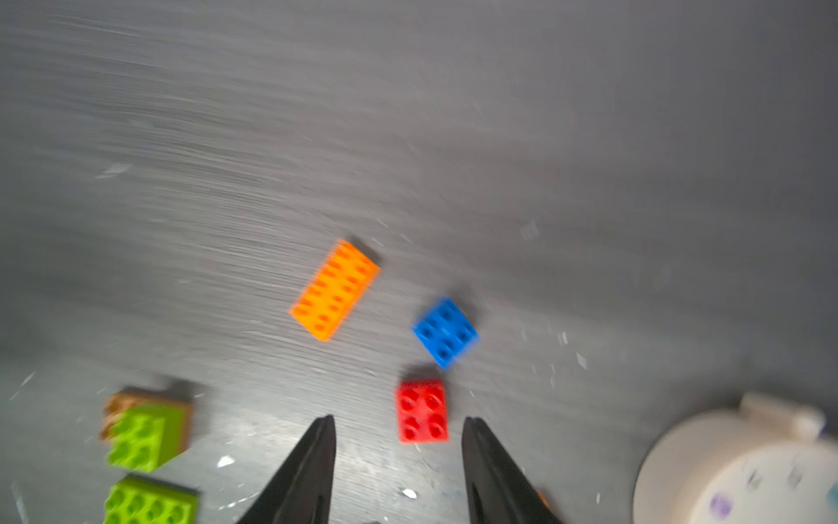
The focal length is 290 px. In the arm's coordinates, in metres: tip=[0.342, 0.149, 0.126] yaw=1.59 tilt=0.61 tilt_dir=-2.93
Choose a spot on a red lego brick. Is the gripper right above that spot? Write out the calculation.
Red lego brick: at (420, 397)
Spot straight below the gripper: (431, 364)
Error right in the image: about -0.006 m
Error up in the image: about -0.015 m
Image right, in the arm's axes = (cos(yaw), sin(yaw)) = (cos(1.59), sin(1.59)) = (-0.019, 1.000)
Image up, in the arm's axes = (-sin(yaw), cos(yaw)) = (-1.000, -0.019)
Move = error right * image right + error up * image up = -0.006 * (-0.019, 1.000) + (-0.015) * (-1.000, -0.019) = (0.015, -0.006) m
New position = tip + move = (0.342, 0.149) + (0.015, -0.006) = (0.357, 0.143) m
Distance to move = sqrt(0.015^2 + (-0.006)^2) = 0.016 m
Lined up (within 0.02 m)? 0.016 < 0.02, so yes
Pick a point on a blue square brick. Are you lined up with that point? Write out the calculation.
Blue square brick: at (443, 330)
Spot straight below the gripper: (431, 364)
Error right in the image: about 0.008 m
Error up in the image: about 0.024 m
Image right, in the arm's axes = (cos(yaw), sin(yaw)) = (cos(1.59), sin(1.59)) = (-0.019, 1.000)
Image up, in the arm's axes = (-sin(yaw), cos(yaw)) = (-1.000, -0.019)
Move = error right * image right + error up * image up = 0.008 * (-0.019, 1.000) + 0.024 * (-1.000, -0.019) = (-0.024, 0.008) m
New position = tip + move = (0.342, 0.149) + (-0.024, 0.008) = (0.318, 0.157) m
Distance to move = sqrt((-0.024)^2 + 0.008^2) = 0.025 m
Lined up (within 0.02 m)? 0.025 >= 0.02, so no
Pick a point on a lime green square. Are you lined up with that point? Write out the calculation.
Lime green square: at (146, 432)
Spot straight below the gripper: (431, 364)
Error right in the image: about -0.188 m
Error up in the image: about -0.041 m
Image right, in the arm's axes = (cos(yaw), sin(yaw)) = (cos(1.59), sin(1.59)) = (-0.019, 1.000)
Image up, in the arm's axes = (-sin(yaw), cos(yaw)) = (-1.000, -0.019)
Move = error right * image right + error up * image up = -0.188 * (-0.019, 1.000) + (-0.041) * (-1.000, -0.019) = (0.045, -0.187) m
New position = tip + move = (0.342, 0.149) + (0.045, -0.187) = (0.387, -0.038) m
Distance to move = sqrt(0.045^2 + (-0.187)^2) = 0.192 m
Lined up (within 0.02 m)? 0.192 >= 0.02, so no
